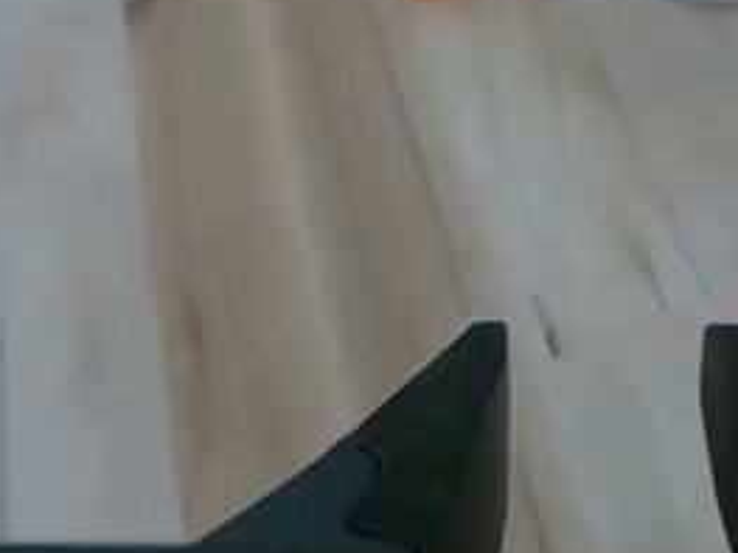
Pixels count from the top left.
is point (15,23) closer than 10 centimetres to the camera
Nope.

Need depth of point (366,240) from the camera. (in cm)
23.6

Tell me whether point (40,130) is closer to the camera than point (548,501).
Nope.

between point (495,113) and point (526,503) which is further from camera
point (495,113)

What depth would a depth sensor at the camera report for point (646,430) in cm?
19.2

